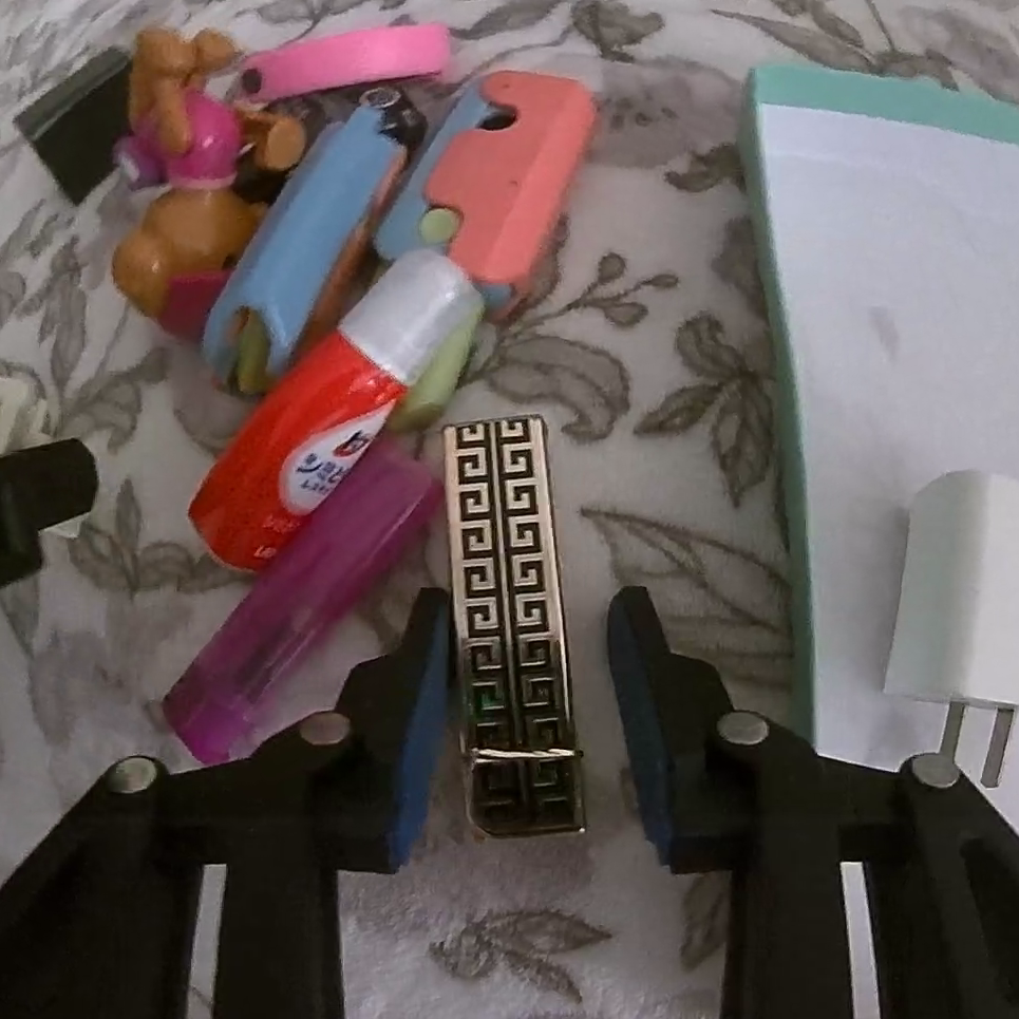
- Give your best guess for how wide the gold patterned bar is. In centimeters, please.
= 2.0
